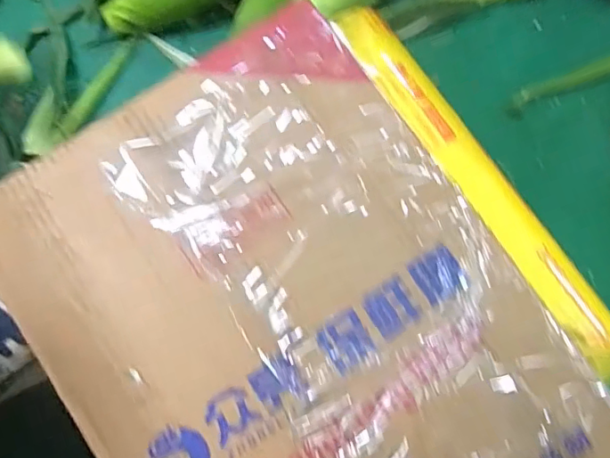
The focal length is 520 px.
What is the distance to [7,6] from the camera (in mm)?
612

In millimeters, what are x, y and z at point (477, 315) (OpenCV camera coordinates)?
(117, 59, 346)

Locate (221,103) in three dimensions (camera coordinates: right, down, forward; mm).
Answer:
(-60, -90, 373)

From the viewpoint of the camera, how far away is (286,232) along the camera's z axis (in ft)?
1.188

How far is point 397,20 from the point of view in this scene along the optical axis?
592 mm

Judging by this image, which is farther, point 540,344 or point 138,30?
point 138,30

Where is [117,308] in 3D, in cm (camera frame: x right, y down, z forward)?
(-12.7, 5.4, 35.5)

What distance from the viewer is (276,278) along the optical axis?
35.3 centimetres

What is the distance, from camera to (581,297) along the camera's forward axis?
46.4cm

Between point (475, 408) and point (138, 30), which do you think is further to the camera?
point (138, 30)

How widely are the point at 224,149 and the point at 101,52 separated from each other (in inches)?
12.59

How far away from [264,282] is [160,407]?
4.15 inches

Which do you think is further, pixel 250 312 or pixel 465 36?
pixel 465 36

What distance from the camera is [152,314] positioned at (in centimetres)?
35.3

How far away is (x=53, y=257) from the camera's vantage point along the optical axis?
36.5cm

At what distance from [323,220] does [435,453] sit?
0.170 metres

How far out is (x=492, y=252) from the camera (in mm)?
354

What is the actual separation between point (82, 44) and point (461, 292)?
0.508 m

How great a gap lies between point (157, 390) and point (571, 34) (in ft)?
1.888

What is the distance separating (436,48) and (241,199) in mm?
354

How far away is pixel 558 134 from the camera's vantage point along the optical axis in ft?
1.890
